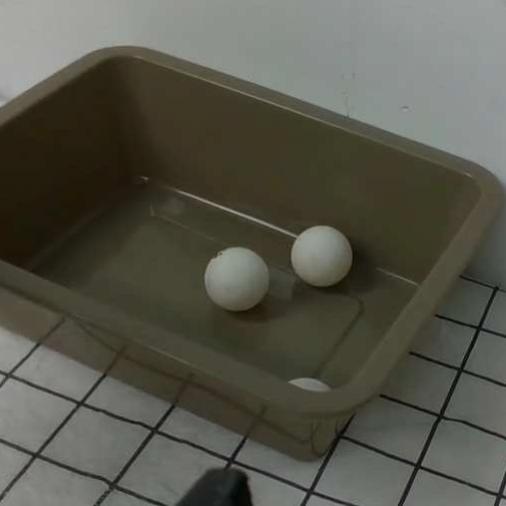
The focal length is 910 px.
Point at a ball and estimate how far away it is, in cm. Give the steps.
Pixel: (233, 270)
Edge pixels: (204, 279), (269, 279)
Size in the image = 269 - 204 = 65 px
True size ≈ 3.9 cm
Distance = focal length × true size / size in the image = 910 × 3.9 / 65 = 54.6 cm
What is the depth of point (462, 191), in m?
0.555
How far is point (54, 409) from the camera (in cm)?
50.7
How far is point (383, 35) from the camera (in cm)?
53.3
